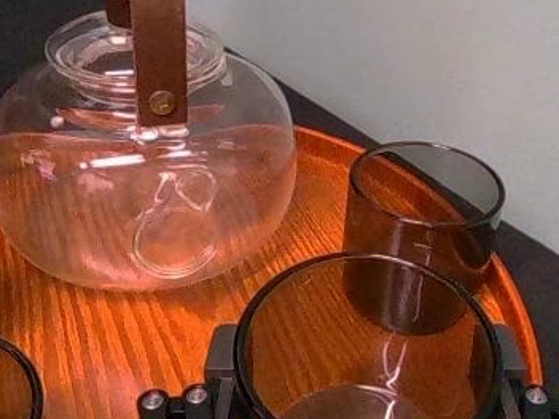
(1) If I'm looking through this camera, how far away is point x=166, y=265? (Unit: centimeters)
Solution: 27.6 centimeters.
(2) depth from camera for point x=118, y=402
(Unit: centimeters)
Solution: 24.8 centimeters.
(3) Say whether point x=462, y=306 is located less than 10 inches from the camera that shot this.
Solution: yes
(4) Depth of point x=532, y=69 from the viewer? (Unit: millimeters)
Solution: Roughly 318 millimeters from the viewpoint.
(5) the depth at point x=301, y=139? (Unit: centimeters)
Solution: Estimated at 40.2 centimeters.
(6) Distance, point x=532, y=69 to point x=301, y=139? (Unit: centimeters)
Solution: About 14.9 centimeters apart.
